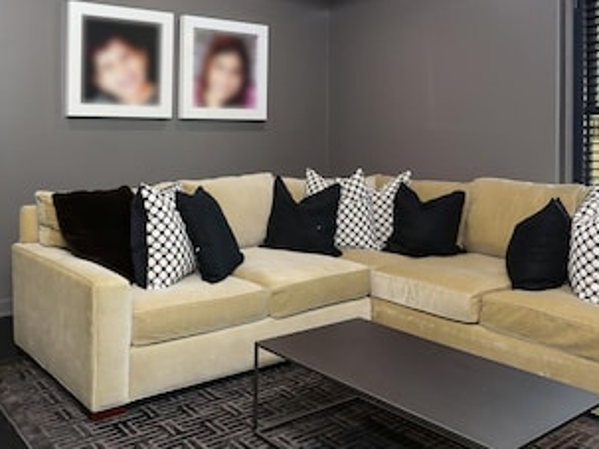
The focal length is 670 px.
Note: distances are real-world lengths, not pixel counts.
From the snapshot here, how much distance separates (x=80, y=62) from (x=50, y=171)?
74cm

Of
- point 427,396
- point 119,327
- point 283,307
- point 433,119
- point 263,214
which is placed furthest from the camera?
point 433,119

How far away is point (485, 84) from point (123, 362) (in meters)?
3.01

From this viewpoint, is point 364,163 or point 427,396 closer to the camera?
point 427,396

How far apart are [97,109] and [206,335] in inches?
81.4

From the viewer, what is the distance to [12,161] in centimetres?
416

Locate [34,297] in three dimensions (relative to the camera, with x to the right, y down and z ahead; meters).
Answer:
(-1.29, 0.35, 3.24)

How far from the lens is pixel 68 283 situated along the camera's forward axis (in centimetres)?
290

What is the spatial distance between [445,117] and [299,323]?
2130 mm

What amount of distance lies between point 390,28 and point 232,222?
7.22 ft

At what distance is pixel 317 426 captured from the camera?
2.80 metres

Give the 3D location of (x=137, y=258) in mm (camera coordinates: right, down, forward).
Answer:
(-741, 148, 3042)

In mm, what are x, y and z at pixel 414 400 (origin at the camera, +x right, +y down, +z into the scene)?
(355, 543, 2160)

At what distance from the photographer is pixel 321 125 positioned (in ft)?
18.7

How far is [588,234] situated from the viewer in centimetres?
306

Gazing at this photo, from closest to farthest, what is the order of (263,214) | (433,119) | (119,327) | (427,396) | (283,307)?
(427,396) → (119,327) → (283,307) → (263,214) → (433,119)

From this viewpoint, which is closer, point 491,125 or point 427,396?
point 427,396

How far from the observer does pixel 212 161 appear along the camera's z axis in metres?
5.08

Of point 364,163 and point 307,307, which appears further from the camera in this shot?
point 364,163

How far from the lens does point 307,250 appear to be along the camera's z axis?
3.90m

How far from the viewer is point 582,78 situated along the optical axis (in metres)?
4.08

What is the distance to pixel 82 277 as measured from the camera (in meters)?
2.80

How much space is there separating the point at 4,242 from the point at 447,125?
309 cm
